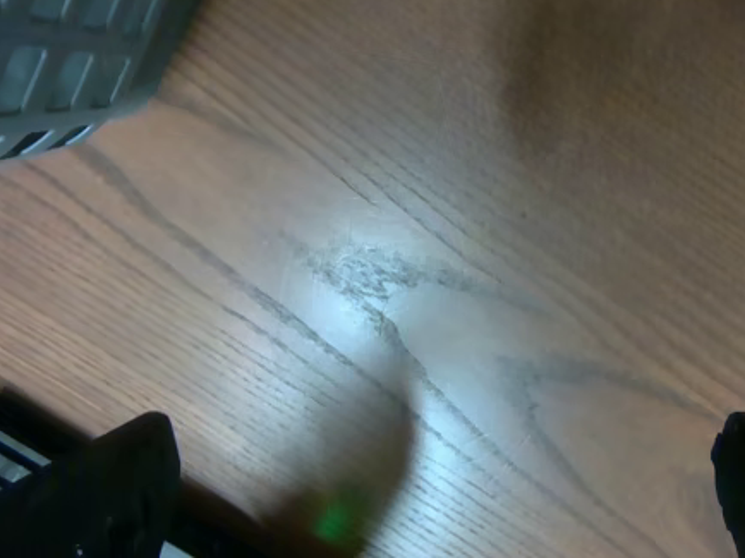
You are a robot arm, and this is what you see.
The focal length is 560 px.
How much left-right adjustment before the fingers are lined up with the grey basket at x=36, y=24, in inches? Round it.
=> 5 inches left or so.
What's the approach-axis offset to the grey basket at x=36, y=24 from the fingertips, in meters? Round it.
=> Approx. 0.10 meters.
